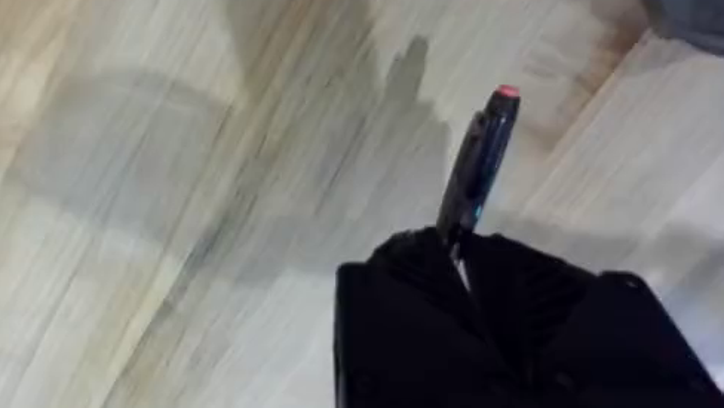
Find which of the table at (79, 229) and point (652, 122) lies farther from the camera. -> point (652, 122)
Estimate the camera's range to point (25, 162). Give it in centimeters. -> 23.6
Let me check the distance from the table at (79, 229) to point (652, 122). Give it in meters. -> 0.300
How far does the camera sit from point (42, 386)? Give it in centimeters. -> 28.8
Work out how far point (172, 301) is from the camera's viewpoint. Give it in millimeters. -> 282
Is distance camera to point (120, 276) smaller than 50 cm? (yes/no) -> Yes
